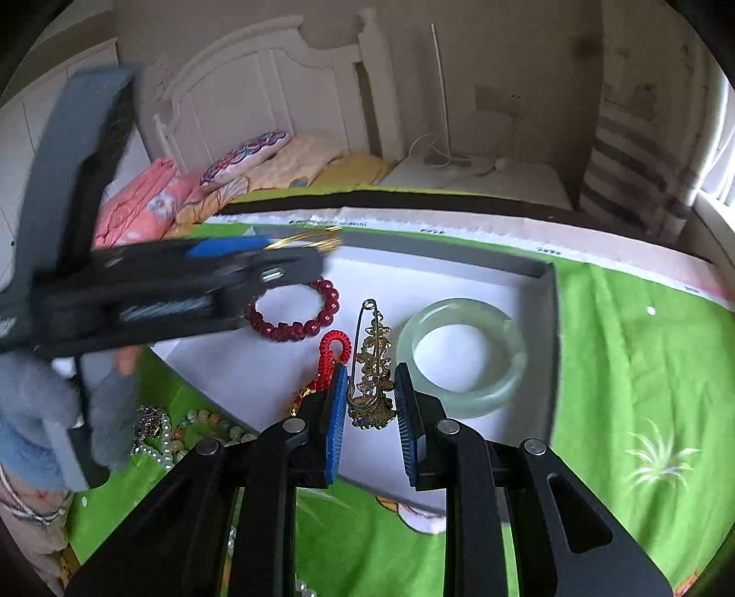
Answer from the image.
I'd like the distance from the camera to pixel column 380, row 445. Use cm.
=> 14.1
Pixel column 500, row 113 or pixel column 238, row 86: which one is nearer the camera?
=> pixel column 500, row 113
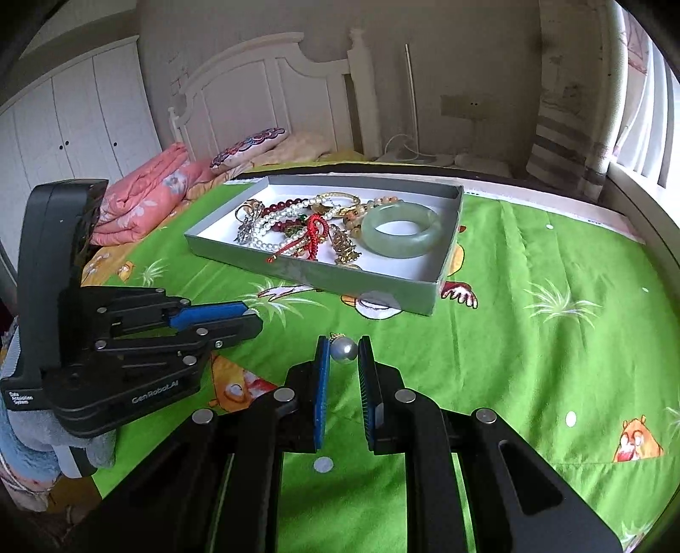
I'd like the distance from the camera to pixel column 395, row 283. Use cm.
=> 17.0
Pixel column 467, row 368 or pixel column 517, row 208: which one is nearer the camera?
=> pixel column 467, row 368
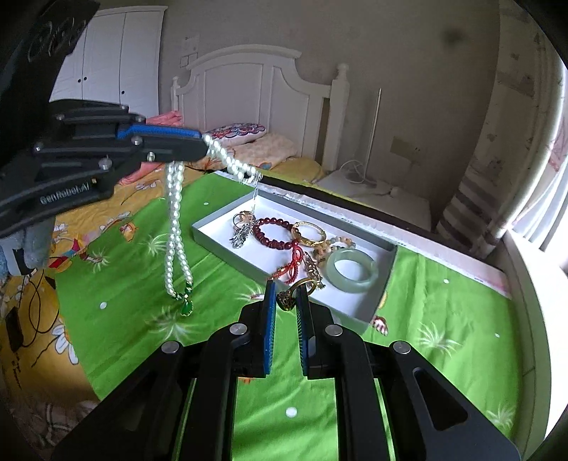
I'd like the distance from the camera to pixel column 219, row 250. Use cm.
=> 30.7
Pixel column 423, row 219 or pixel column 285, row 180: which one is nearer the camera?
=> pixel column 285, row 180
